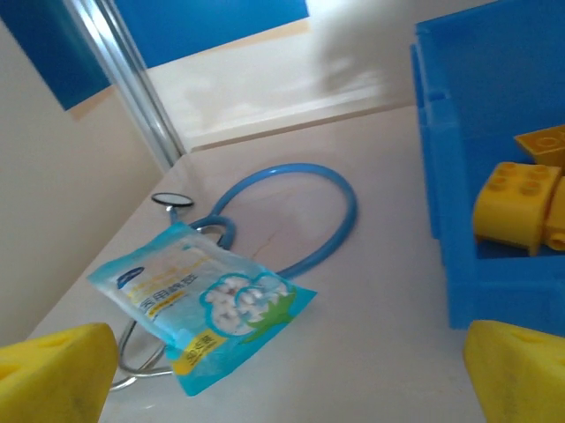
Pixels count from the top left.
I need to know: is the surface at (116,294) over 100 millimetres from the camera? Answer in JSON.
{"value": true}
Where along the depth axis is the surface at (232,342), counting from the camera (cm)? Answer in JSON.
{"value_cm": 19.4}
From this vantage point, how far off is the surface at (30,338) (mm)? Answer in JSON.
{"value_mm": 291}
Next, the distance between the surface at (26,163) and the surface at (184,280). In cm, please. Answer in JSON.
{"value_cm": 24.5}
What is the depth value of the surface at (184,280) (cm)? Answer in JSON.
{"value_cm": 24.6}
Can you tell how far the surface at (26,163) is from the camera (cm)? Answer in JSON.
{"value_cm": 35.6}
